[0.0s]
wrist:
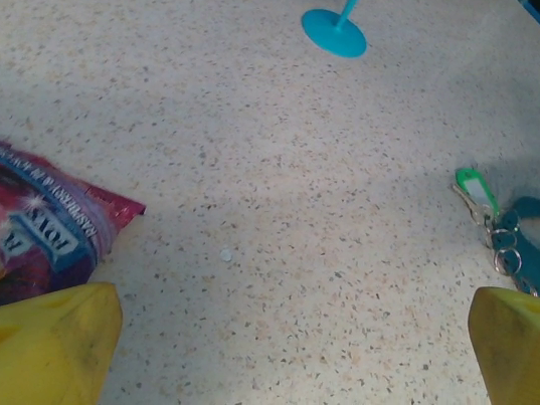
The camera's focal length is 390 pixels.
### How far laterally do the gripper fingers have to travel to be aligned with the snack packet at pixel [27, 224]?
It comes to 119 millimetres to the left.

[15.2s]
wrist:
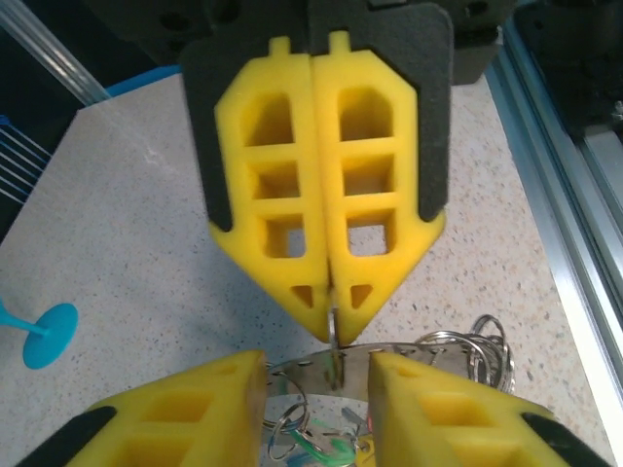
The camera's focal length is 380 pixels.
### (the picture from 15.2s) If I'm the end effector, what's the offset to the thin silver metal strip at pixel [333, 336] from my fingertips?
To get to the thin silver metal strip at pixel [333, 336]: 4 millimetres to the right, 14 millimetres up and 2 millimetres back.

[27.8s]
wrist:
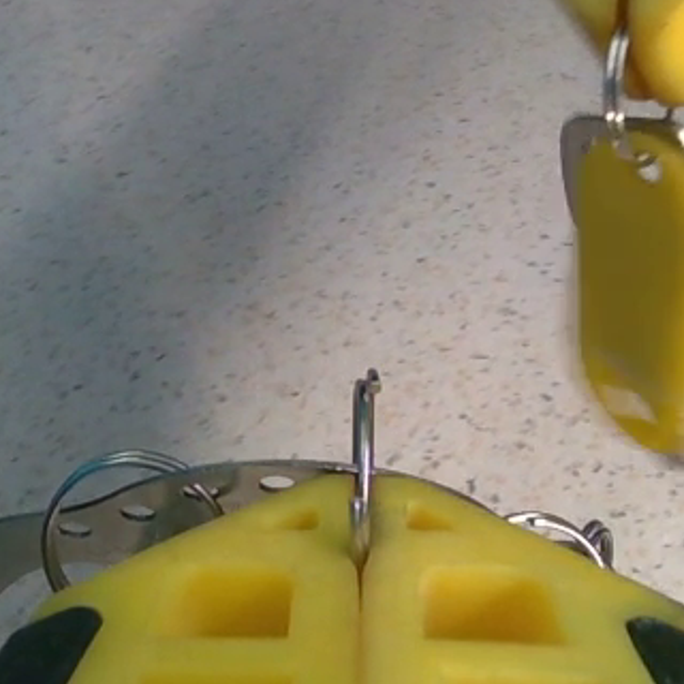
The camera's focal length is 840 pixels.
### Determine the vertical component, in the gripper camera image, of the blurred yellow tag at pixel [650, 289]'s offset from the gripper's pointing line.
Jog 23 millimetres up.

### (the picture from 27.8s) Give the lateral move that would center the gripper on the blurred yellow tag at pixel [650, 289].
Maybe 33 millimetres to the right.

